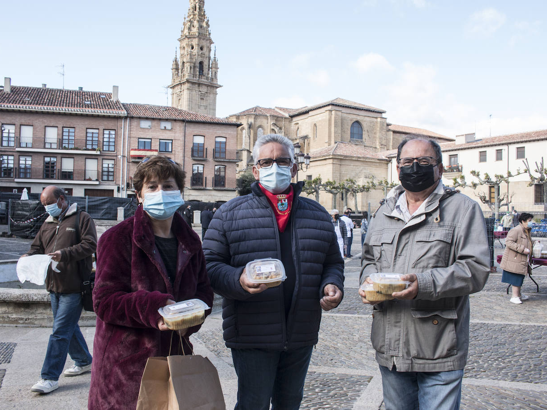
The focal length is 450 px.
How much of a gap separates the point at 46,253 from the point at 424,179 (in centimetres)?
354

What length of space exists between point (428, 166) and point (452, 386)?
111 centimetres

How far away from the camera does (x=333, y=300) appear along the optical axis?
2424 mm

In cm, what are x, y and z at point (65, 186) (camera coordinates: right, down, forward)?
(-1855, -166, 3982)

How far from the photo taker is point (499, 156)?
46.0 meters

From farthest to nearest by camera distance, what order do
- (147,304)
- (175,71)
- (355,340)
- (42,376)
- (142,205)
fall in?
(175,71), (355,340), (42,376), (142,205), (147,304)

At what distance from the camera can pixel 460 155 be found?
49.4 meters

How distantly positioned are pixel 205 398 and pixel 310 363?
2.93m

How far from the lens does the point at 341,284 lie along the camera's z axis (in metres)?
2.64

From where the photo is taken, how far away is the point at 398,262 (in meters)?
2.37

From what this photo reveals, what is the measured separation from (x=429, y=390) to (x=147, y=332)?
142 centimetres

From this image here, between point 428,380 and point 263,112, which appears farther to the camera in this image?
point 263,112

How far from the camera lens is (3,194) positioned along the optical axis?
30102 mm

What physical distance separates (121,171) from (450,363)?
4106cm

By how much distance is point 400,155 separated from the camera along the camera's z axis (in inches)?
98.2

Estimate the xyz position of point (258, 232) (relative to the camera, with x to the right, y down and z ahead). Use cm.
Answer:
(-9, 16, 253)

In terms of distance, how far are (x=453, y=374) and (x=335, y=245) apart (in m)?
0.98

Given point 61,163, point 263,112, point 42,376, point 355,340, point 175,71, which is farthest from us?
point 175,71

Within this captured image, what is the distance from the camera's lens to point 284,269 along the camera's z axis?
7.59ft

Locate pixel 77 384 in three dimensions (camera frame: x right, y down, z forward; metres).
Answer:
(-1.81, 1.66, 4.15)

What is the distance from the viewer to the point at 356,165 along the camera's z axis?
50.2 meters

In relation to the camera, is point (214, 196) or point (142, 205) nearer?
point (142, 205)

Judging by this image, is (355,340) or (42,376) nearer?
(42,376)
